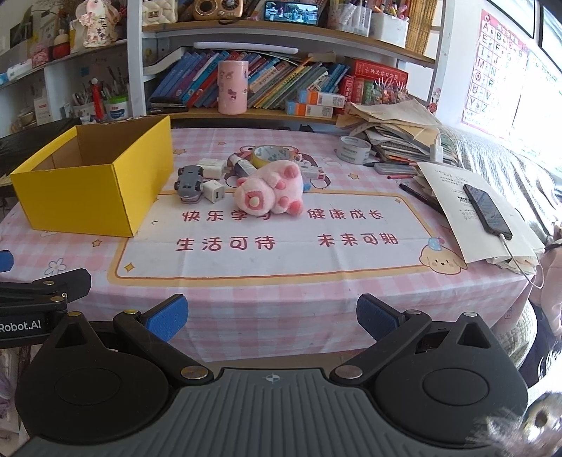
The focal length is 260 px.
Determine the distance from the surface at (200, 195) to the surface at (55, 157). [mm]
Answer: The vector from the surface at (200, 195) to the surface at (55, 157) has a length of 323mm.
what depth is the open yellow cardboard box at
[mm]
Answer: From the lens, the open yellow cardboard box is about 291mm away.
Give the pixel coordinates of the pink checked cloth.
Answer: (281, 281)
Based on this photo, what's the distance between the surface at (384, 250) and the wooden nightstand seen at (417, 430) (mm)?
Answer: The camera can't see the wooden nightstand from here.
Can you see a phone? True or false?
Answer: true
From where the camera sits, does the surface at (410, 297) lie nearer than the surface at (420, 160)? True or false?
Answer: true
Report the depth value at the grey toy car. [mm]
Answer: The grey toy car appears at a camera distance of 393mm.
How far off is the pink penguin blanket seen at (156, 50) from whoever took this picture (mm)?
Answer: I don't see any pink penguin blanket in this image.
